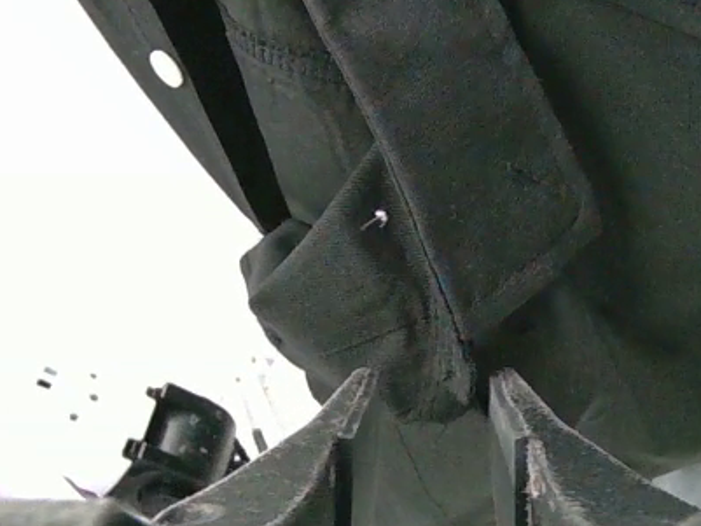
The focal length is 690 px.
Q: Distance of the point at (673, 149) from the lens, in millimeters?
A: 141 mm
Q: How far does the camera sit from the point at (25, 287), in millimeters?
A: 714 mm
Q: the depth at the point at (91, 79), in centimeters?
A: 67.6 cm
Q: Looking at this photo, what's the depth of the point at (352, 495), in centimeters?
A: 9.3 cm
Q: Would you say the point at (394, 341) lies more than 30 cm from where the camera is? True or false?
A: False
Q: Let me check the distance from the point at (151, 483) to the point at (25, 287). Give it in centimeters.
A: 33.9 cm
